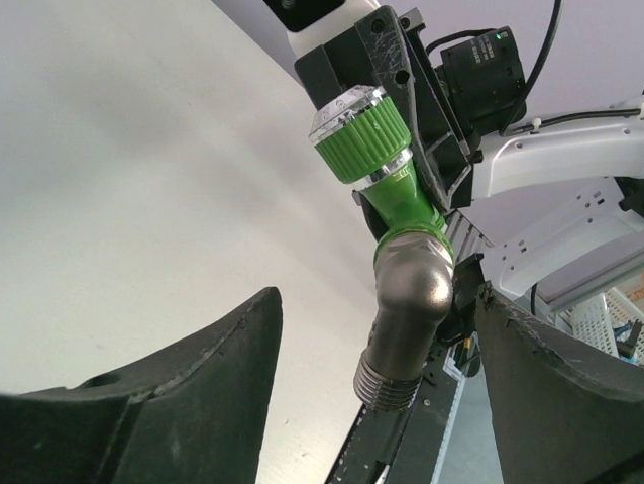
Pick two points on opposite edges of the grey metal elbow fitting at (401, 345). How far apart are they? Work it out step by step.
True size ≈ 5.8 cm
Opposite edges: (390, 410), (422, 232)
Apparent size = sqrt((422 - 390)^2 + (410 - 232)^2) = 181 px
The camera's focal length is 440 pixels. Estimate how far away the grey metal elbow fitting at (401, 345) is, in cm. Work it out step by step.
Depth = focal length * true size / apparent size = 440 * 5.8 / 181 = 14.1 cm
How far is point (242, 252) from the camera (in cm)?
54.4
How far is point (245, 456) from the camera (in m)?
0.108
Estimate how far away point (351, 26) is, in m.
0.246
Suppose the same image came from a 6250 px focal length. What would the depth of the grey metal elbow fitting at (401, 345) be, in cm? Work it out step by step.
Depth = focal length * true size / apparent size = 6250 * 5.8 / 181 = 200.3 cm
